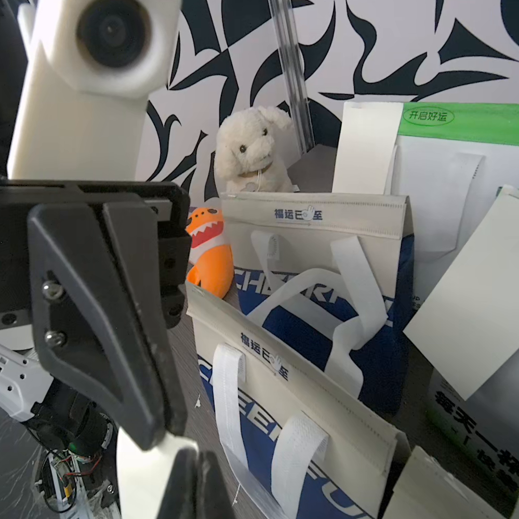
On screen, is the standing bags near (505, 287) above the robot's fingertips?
Yes.
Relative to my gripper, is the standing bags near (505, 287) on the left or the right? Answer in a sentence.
With the gripper as reference, the standing bags near (505, 287) sits to the right.
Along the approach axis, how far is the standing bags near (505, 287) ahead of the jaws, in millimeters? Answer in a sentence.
In the pointing direction, the distance still to close between the jaws and the standing bags near (505, 287) is 152 millimeters.
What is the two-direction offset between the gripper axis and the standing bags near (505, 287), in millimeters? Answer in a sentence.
To center the standing bags near (505, 287) on the tool axis, the gripper moves 207 millimeters to the right and 32 millimeters down.
